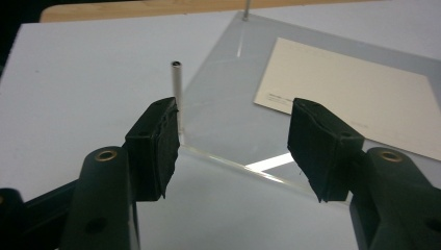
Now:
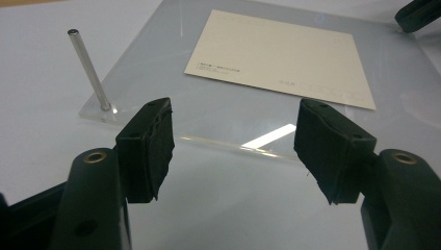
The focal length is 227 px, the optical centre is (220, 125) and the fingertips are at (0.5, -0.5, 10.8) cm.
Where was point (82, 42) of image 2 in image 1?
[181, 74]
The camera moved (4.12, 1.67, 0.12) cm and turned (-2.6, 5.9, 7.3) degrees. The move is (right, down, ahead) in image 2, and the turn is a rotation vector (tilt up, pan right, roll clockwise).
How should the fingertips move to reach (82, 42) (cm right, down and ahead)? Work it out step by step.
Match in image 1: (181, 74)
Lens distortion: small
Corrected for the turn = (181, 74) rotated by (2.6, -5.9, -7.3) degrees = (149, 69)
Disparity in x = 149 − 82 = 67 px
Pixels from centre = 149 − 220 = -71 px
Depth = (focal length × move right − pixels from centre × move ahead) ÷ disparity = (227 × 4.12 − (-71) × 0.12) ÷ 67 = (935.24 − (-8.52)) ÷ 67 = 943.76 ÷ 67 = 14.1 cm
Right of the camera = (x − centre x) × depth ÷ focal length = (82 − 220) × 14.1 ÷ 227 = -8.6 cm
Down from the camera = (y − centre y) × depth ÷ focal length = (42 − 125) × 14.1 ÷ 227 = -5.2 cm
From the fingertips = (right, down, depth) − fingertips = (-8.6, -5.2, 14.1) − (0.5, -0.5, 10.8) = (-9.1, -4.7, 3.3) cm
Between the fingers? no
